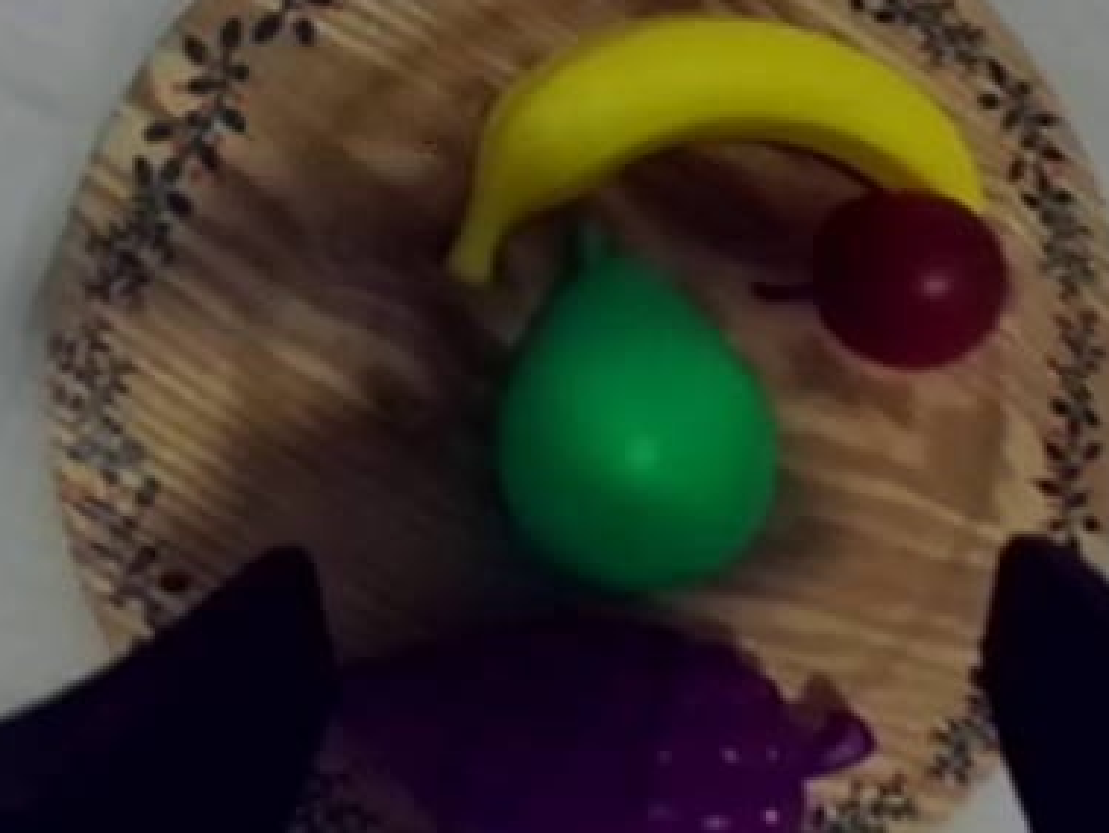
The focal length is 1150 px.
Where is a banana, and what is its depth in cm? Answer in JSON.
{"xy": [699, 98], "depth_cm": 27.5}
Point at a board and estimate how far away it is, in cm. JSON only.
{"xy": [271, 265], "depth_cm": 26.2}
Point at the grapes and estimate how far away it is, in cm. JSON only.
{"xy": [567, 746], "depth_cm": 23.3}
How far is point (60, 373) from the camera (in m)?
0.238
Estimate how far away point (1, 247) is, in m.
0.242
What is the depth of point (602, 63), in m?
0.270
